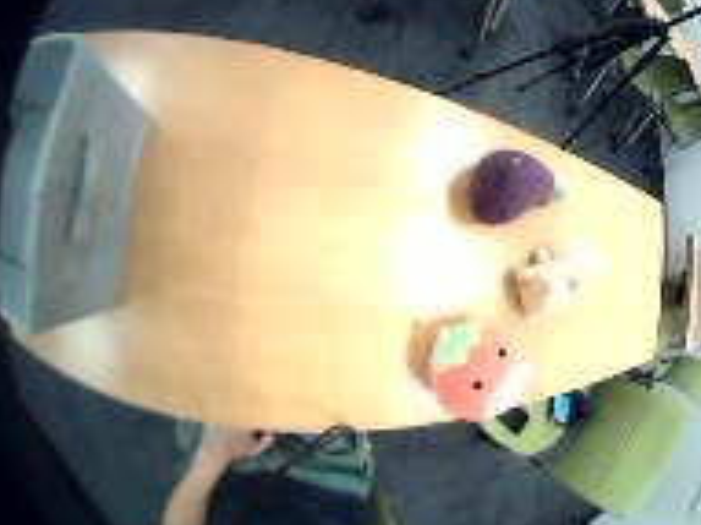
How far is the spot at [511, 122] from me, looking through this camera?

1161 millimetres.

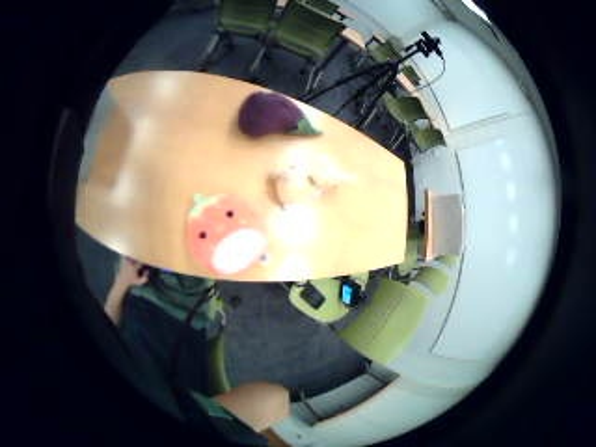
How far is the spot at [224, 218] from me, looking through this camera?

246 millimetres.

